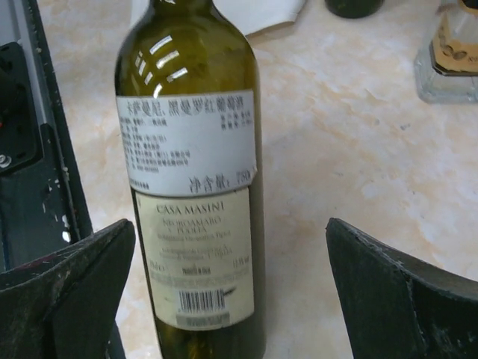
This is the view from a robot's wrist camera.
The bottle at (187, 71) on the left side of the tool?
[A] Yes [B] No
[A]

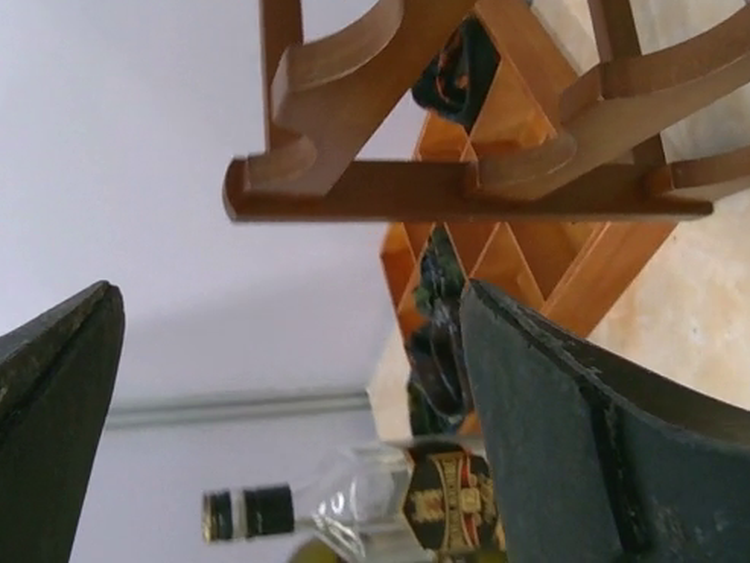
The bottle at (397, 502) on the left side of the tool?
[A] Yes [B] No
[B]

